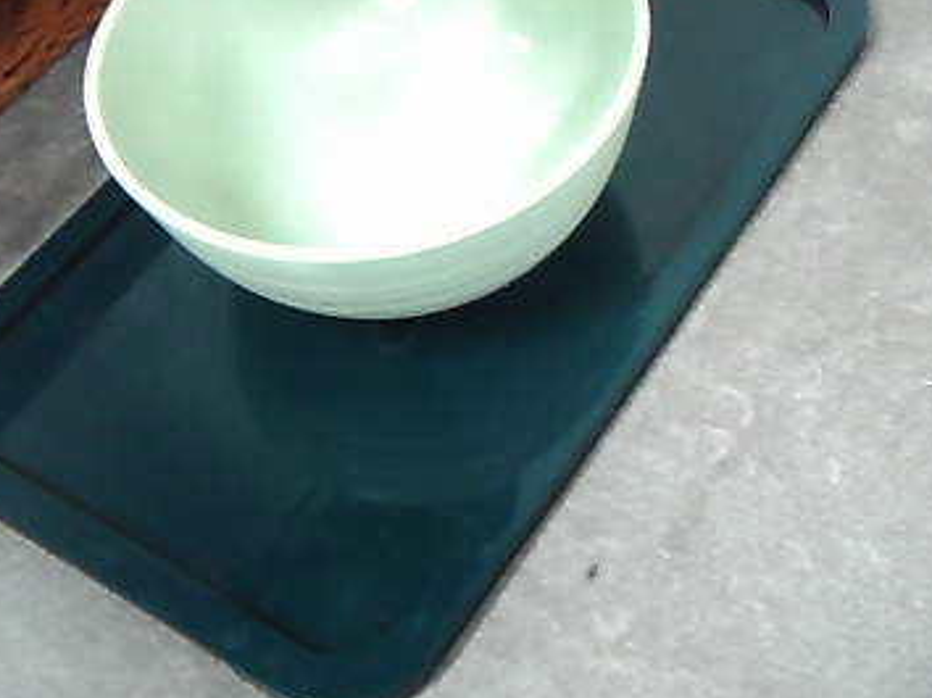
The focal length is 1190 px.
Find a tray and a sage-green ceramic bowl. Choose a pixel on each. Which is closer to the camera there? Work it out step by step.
Tray: at (311, 488), depth ≈ 29.2 cm
Sage-green ceramic bowl: at (375, 125), depth ≈ 33.5 cm
Depths: 29.2 < 33.5
Closer to the camera: tray
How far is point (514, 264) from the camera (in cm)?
27.6
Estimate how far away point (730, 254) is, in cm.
32.2
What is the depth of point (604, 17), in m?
0.296
